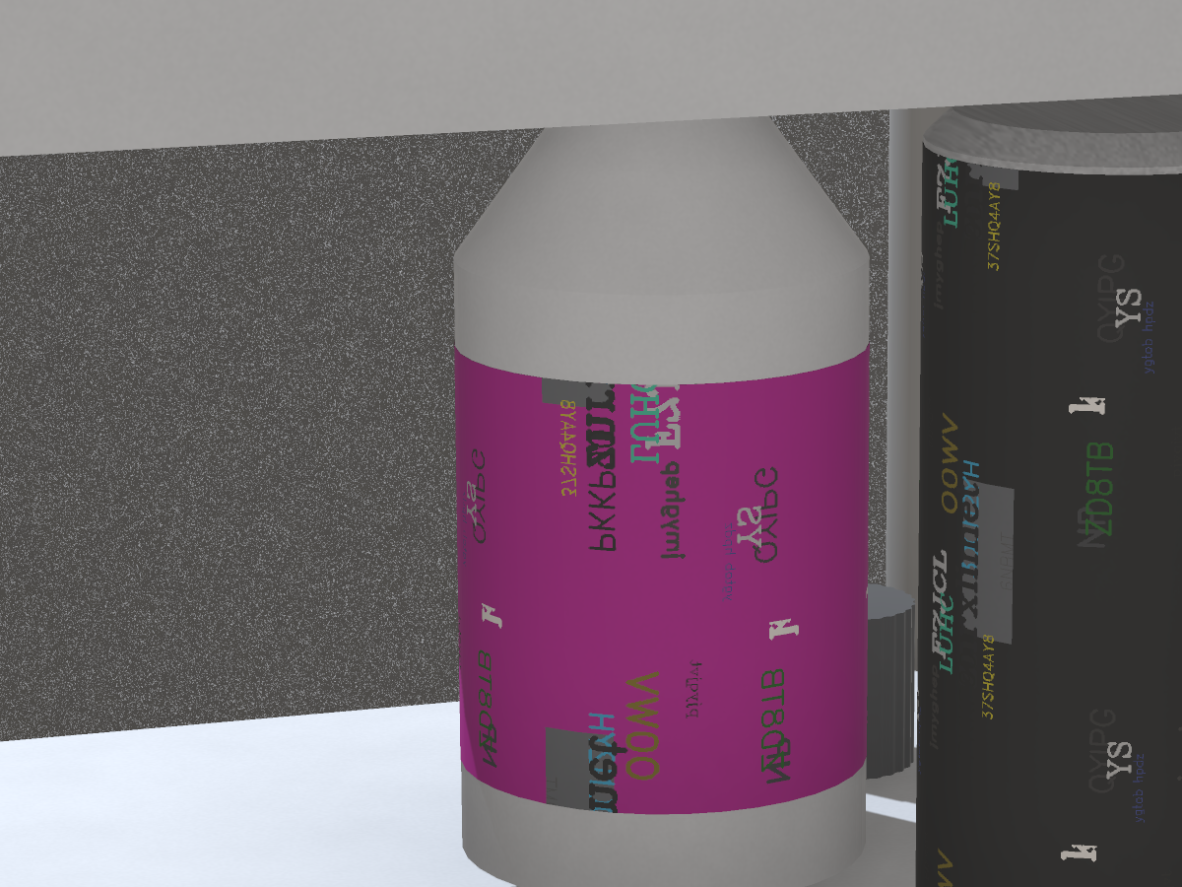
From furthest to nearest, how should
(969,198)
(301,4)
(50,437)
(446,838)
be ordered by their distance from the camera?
1. (50,437)
2. (446,838)
3. (969,198)
4. (301,4)

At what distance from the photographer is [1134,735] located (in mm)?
619

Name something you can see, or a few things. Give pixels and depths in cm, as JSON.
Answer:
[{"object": "bottle", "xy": [662, 513], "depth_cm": 69.1}]

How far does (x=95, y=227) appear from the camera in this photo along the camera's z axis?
3.62 m

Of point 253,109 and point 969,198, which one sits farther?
point 969,198

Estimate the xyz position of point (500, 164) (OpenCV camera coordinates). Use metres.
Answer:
(-0.069, -0.213, 3.416)

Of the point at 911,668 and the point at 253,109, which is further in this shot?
the point at 911,668

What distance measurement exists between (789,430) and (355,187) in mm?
2808

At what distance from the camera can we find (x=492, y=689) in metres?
0.71

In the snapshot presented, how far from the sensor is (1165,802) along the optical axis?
0.62 metres

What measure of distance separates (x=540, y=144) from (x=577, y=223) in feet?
0.07

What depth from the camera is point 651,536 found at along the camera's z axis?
0.69 meters

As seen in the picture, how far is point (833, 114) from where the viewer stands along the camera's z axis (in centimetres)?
326.8

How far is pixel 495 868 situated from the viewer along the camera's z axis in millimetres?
718

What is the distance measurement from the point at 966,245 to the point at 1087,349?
0.02 metres

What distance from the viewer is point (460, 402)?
2.335 feet

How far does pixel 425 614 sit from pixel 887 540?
106.71 inches

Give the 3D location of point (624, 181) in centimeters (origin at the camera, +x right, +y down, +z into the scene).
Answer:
(0.5, -4.0, 69.1)
